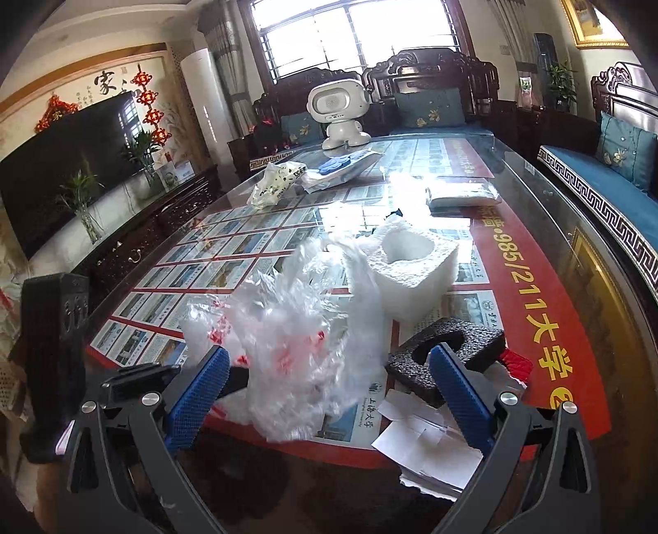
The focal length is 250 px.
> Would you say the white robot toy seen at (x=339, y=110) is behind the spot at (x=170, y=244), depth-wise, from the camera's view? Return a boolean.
true
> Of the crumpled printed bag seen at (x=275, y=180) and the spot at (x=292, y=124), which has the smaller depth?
the crumpled printed bag seen at (x=275, y=180)
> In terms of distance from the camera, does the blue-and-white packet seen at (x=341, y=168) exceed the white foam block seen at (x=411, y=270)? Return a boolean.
true
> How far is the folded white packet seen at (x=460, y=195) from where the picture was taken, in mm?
about 342mm
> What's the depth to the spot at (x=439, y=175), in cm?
about 48cm
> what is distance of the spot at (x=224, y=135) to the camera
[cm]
about 207cm
